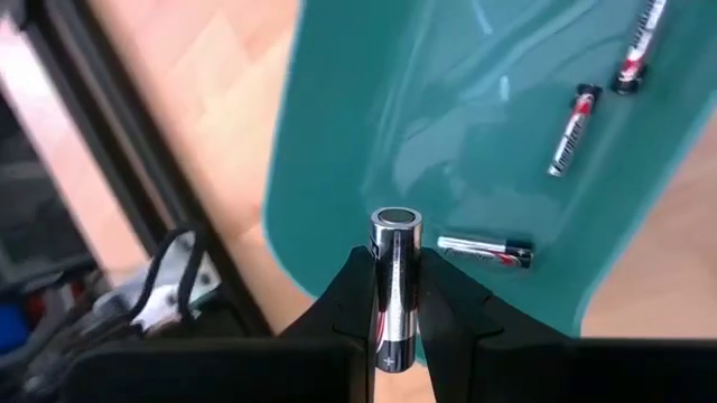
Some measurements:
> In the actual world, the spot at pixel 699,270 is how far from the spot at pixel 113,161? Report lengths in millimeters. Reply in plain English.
The real-world distance between the spot at pixel 699,270 and the spot at pixel 113,161 is approximately 424 mm.
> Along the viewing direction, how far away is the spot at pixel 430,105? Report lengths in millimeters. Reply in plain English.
The depth of the spot at pixel 430,105 is 201 mm.
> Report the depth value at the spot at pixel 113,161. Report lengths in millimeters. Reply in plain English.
The spot at pixel 113,161 sits 331 mm from the camera.
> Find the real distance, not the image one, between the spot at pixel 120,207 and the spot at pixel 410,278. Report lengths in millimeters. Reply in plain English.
The spot at pixel 120,207 and the spot at pixel 410,278 sit about 342 mm from each other.
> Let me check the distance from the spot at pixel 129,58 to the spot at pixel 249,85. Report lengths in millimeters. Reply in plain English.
As the crow flies, the spot at pixel 129,58 to the spot at pixel 249,85 is 137 mm.
